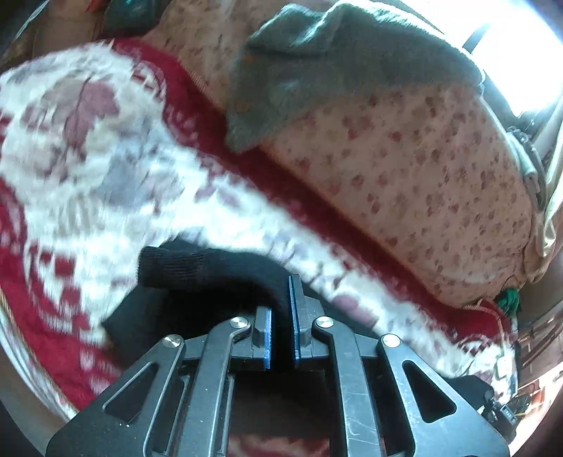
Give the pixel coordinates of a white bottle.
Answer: There isn't a white bottle in this view.
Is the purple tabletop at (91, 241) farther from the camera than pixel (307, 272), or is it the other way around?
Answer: No purple tabletop in view, so I can't say.
